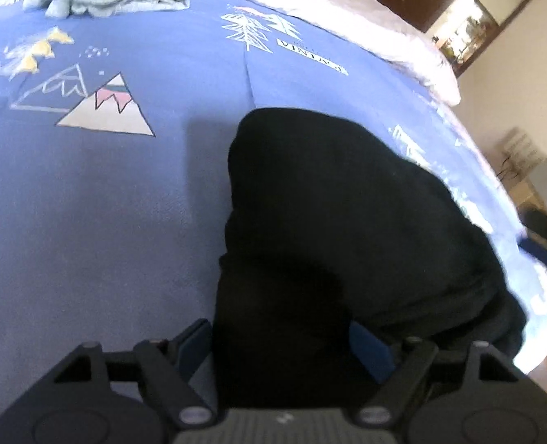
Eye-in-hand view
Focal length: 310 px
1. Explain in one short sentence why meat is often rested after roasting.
Resting helps the meat keep its juices when it is sliced.
2. Let me check the distance from the blue bedspread located at 72,217 to the point located at 359,26.
93.6 cm
3. Give an estimate of the distance between the spot at pixel 404,372 and the spot at pixel 273,106.
34.2 cm
4. distance from the spot at pixel 105,243 to the spot at pixel 145,291?
4.1 cm
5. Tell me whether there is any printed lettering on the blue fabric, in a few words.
Yes, there is.
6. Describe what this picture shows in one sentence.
A folded black garment lies on a blue bedspread printed with mountains and trees, with dark gripper fingers at the bottom edge and pale cloth in the background.
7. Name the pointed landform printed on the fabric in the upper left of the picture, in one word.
Mountain
